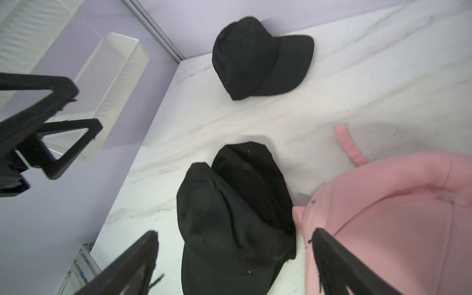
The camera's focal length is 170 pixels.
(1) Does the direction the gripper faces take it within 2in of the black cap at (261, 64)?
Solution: No
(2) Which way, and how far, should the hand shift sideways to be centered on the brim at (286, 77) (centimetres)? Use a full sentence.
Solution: The lateral shift required before the jaws line up with the brim at (286, 77) is 12.2cm to the right.
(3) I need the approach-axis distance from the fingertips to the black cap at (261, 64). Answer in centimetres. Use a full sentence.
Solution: The forward offset of the black cap at (261, 64) from the gripper's fingertips along the gripper's axis is 37.2cm.
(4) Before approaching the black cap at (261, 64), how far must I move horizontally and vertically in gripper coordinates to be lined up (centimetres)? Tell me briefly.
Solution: The gripper should go 6.4cm to the right and 7.2cm up.
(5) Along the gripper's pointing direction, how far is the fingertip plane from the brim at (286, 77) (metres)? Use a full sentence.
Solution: The brim at (286, 77) lies ahead of the gripper tips, along the gripper axis, by 0.355m.
